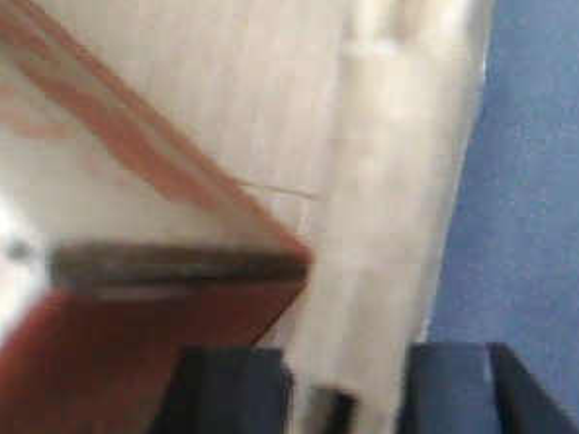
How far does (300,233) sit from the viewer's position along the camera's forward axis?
0.251 m

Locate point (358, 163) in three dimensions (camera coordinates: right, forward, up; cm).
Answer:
(0.7, 9.1, 0.5)

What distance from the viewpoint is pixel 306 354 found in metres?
0.097

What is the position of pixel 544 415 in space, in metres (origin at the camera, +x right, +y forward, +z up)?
(0.025, 0.095, -0.019)

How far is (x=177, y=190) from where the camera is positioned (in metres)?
0.181

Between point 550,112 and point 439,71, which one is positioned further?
point 550,112

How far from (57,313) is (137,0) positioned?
17.3cm

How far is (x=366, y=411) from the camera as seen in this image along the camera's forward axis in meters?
0.095

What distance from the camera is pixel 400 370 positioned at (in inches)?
3.77

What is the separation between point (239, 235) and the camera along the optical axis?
0.601 feet

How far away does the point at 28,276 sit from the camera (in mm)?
113

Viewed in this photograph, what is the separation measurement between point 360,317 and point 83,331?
4.6 centimetres

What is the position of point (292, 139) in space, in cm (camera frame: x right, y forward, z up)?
(0.1, 25.5, 2.1)

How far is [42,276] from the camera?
0.113m

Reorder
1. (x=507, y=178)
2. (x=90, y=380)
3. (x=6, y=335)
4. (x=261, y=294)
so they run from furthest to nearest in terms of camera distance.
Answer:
(x=507, y=178) > (x=261, y=294) > (x=90, y=380) > (x=6, y=335)

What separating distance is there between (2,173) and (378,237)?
5.6 centimetres

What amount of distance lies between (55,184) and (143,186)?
33mm

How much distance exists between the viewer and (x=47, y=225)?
11.9 cm

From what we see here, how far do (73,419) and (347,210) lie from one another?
0.263ft

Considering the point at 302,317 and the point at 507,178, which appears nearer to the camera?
the point at 302,317

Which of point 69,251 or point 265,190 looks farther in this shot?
point 265,190

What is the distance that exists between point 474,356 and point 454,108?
0.096 feet

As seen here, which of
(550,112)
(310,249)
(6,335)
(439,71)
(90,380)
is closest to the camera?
(439,71)
